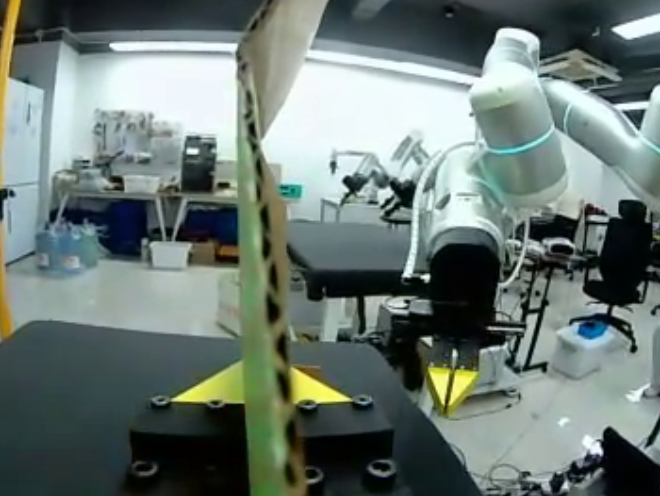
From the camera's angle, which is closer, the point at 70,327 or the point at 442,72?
the point at 70,327

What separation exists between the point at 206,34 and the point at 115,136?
1.68m

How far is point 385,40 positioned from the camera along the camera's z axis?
14.558ft

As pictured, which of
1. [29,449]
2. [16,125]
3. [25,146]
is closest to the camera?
[29,449]

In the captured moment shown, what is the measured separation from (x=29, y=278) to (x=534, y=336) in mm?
3984

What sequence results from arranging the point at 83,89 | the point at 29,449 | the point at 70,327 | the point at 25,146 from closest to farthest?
the point at 29,449 < the point at 70,327 < the point at 25,146 < the point at 83,89

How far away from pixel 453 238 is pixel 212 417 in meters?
0.31

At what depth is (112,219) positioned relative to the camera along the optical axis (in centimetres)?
391.7

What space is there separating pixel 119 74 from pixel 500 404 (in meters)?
5.15

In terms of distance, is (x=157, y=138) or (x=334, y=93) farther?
(x=334, y=93)

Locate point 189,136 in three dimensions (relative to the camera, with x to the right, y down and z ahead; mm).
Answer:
(-1555, -1249, 4137)

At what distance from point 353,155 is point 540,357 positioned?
10.563 ft

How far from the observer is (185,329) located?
246.9cm

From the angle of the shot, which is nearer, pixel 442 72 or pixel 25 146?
pixel 25 146

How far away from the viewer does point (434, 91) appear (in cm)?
500.9

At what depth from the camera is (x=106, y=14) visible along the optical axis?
11.875 feet

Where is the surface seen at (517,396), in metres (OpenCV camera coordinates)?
(1.058, 0.822, 1.922)

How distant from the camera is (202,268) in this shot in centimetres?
386.6

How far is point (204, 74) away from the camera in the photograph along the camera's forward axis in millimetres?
4373

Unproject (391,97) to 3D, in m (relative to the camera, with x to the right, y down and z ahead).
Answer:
(0.840, -1.924, 4.869)

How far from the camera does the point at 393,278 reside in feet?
4.53

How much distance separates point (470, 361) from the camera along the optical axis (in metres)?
0.32

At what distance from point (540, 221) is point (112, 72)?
6012mm
